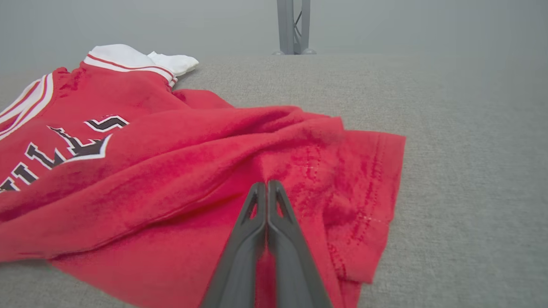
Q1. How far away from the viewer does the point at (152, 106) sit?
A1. 7.8 in

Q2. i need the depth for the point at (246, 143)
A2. 5.0 in

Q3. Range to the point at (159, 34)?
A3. 22.7 in

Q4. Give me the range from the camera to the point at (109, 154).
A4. 4.8 in

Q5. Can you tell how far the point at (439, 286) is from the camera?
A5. 4.6 in

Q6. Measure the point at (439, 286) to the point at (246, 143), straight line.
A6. 4.9 in

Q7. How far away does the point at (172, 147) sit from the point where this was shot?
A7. 5.1 in

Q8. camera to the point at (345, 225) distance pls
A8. 5.2 in

